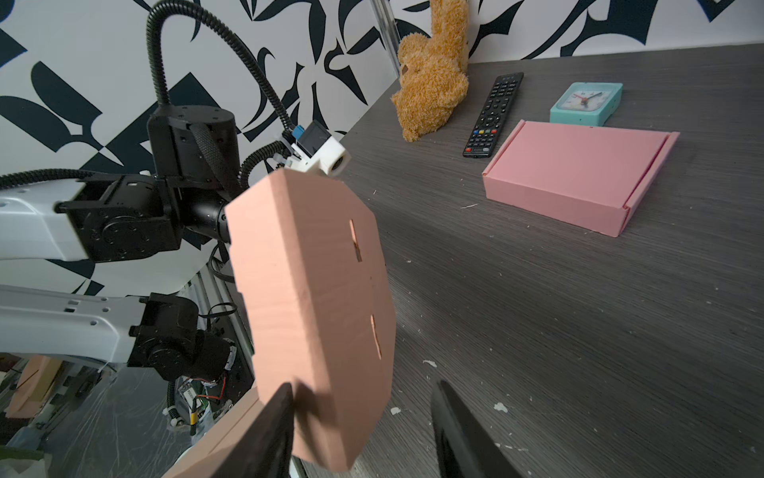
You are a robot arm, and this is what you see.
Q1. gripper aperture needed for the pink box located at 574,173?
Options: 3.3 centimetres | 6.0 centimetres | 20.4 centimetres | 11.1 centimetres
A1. 11.1 centimetres

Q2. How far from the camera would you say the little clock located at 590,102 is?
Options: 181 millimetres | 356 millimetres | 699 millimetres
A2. 356 millimetres

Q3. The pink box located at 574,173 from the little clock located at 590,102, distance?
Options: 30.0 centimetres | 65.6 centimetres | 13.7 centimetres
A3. 13.7 centimetres

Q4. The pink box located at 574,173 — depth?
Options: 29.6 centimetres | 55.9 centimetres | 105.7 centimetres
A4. 29.6 centimetres

